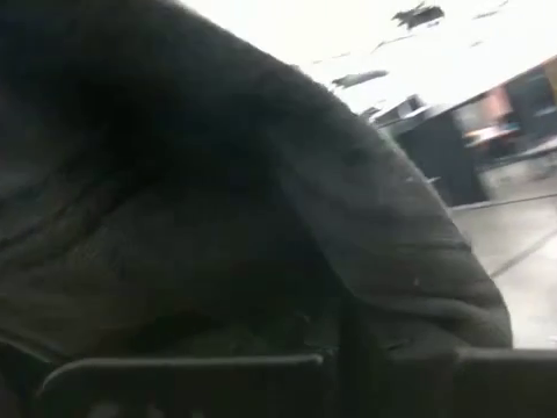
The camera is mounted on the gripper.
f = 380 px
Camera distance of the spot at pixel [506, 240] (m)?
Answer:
I'd say 3.807 m.
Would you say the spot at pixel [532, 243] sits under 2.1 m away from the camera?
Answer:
No.
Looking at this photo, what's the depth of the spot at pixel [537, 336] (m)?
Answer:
2.216 m.
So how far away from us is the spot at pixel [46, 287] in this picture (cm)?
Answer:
11.3 cm or so.
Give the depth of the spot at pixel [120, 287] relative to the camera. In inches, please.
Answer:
About 4.6 in.
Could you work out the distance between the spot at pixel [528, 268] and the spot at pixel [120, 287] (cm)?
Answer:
~368.8 cm
